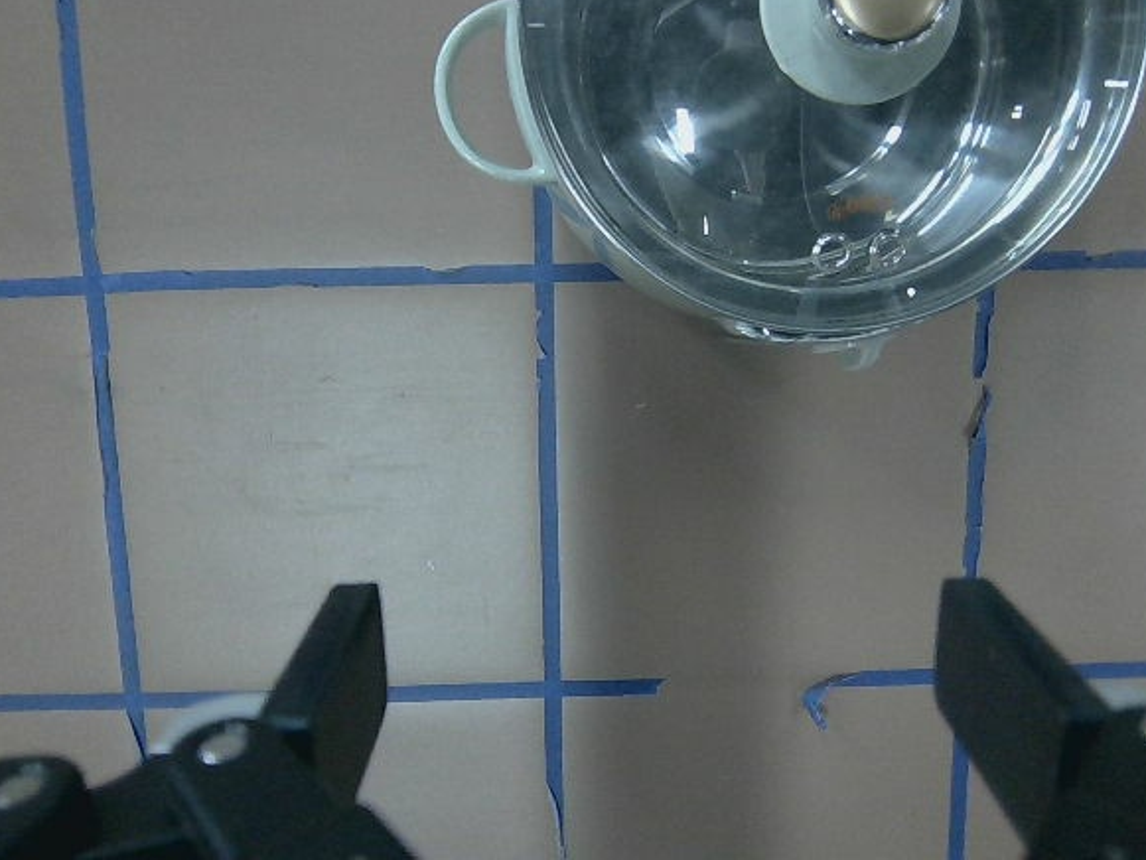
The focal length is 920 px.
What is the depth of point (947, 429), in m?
0.496
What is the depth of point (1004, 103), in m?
0.385
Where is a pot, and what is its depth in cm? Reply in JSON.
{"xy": [809, 125], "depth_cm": 42.1}
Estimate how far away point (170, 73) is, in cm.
45.7
